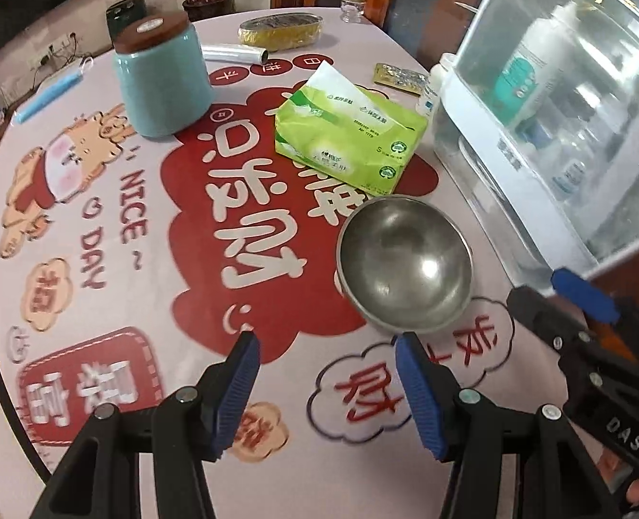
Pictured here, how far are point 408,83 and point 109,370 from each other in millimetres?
524

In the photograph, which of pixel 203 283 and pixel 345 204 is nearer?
pixel 203 283

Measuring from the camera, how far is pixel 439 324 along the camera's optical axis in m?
0.193

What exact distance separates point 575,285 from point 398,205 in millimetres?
149

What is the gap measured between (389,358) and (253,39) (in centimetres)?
47.5

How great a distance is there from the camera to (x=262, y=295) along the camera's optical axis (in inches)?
9.60

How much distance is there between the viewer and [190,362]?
0.215 metres

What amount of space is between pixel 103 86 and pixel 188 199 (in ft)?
1.190

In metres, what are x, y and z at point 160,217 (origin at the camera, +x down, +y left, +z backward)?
(-0.043, 0.159, -0.262)

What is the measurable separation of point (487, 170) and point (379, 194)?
0.364 feet

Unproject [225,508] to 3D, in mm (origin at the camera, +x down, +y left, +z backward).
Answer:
(203, 79, -168)

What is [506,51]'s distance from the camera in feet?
0.598

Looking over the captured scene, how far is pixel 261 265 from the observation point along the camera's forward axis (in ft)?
0.833

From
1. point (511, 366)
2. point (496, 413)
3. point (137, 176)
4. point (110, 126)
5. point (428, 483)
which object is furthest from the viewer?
point (110, 126)

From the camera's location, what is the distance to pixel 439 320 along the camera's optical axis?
198mm

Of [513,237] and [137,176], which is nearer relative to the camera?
[513,237]

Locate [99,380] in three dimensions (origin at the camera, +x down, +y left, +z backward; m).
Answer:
(0.108, 0.200, -0.195)

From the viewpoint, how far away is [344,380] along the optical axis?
22.3 cm

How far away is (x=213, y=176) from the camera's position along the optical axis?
0.286m

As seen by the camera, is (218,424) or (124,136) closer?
(218,424)

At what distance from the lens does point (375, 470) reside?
7.61 inches

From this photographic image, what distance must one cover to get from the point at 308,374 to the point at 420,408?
152 mm

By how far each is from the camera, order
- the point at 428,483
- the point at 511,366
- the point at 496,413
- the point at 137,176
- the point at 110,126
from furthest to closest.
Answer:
the point at 110,126, the point at 137,176, the point at 511,366, the point at 428,483, the point at 496,413
